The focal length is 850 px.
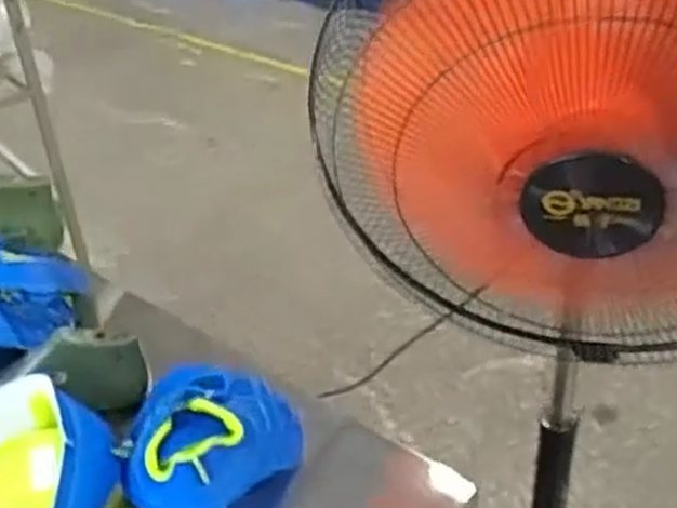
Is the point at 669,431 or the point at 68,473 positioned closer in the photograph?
the point at 68,473

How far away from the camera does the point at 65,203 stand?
1.706m

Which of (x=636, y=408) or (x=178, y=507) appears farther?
(x=636, y=408)

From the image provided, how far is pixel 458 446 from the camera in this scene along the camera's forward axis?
1.967 metres

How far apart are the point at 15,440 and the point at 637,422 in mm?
1601

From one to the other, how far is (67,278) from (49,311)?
0.191ft

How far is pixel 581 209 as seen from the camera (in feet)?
2.241

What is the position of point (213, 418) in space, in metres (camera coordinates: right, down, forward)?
(-0.109, 0.143, 0.734)

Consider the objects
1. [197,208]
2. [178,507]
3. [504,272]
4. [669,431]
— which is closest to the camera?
[178,507]

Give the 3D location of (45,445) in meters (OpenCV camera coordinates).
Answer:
(-0.265, 0.174, 0.763)

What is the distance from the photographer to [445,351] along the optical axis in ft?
6.720

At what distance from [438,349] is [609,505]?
21.37 inches

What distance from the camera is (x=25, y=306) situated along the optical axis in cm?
91.2

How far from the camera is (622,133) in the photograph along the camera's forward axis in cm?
70.6

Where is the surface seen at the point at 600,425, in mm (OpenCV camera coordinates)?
(574, 376, 1863)

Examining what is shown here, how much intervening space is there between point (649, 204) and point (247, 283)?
173.9 centimetres

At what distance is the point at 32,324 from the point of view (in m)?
0.892

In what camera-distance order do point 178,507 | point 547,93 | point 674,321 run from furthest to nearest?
point 674,321 → point 547,93 → point 178,507

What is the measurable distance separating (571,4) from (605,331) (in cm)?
36.4

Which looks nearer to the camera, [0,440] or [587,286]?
[0,440]

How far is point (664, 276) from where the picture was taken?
874 millimetres

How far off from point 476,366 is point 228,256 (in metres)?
0.795

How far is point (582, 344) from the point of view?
0.977m
